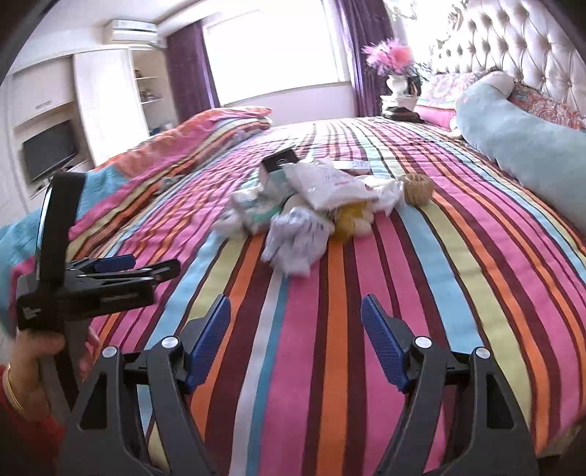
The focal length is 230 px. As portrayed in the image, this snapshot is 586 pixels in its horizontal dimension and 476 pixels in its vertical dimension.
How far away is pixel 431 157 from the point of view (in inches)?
17.67

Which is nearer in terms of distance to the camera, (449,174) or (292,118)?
(449,174)

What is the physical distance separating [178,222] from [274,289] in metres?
0.282

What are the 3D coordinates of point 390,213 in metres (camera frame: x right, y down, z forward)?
(0.126, -0.036, 0.276)

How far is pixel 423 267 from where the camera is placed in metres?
0.193

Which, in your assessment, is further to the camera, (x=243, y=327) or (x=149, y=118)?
(x=149, y=118)

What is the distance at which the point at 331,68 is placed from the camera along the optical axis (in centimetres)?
215.3

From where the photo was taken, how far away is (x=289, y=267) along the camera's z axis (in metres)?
0.206

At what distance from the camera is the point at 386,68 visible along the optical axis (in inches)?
55.03

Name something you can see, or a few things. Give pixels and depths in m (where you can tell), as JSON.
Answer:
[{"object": "tufted headboard", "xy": [520, 40]}, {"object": "long pale blue bolster", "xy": [524, 147]}, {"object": "TV", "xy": [49, 154]}, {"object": "white plastic packet", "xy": [330, 183], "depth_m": 0.238}, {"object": "tan ball", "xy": [416, 189], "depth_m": 0.268}]

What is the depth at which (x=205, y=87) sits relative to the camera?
228.6 cm

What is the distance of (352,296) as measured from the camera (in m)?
0.187

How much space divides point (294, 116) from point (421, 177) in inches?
105.98

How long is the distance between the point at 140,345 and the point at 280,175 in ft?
0.904

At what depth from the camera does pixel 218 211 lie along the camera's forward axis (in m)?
0.389

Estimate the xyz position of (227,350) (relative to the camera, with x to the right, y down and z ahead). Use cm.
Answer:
(-5.5, 9.0, 16.3)

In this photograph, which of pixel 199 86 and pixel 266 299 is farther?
pixel 199 86

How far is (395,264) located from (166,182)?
67.5 centimetres
